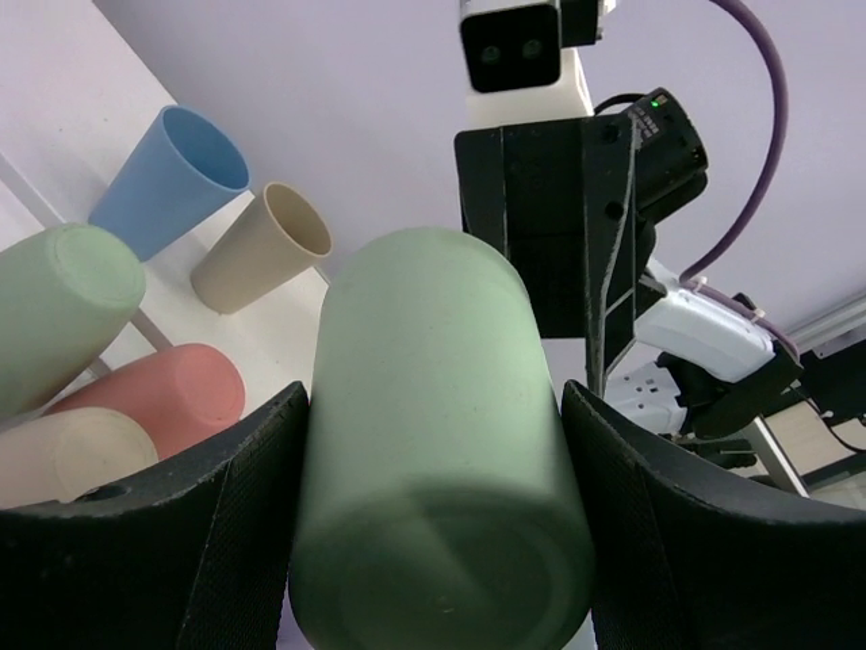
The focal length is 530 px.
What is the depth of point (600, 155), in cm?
21.6
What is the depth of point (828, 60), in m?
0.64
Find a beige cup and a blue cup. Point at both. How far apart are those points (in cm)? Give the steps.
Beige cup: at (278, 237), depth ≈ 47.3 cm
Blue cup: at (184, 169), depth ≈ 40.8 cm
Offset across the image ≈ 6.8 cm
Depth offset = 47.3 − 40.8 = 6.5 cm
Total distance = √(offset across the image² + depth offset²) = √(6.8² + 6.5²) = 9.4 cm
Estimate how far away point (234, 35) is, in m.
0.72
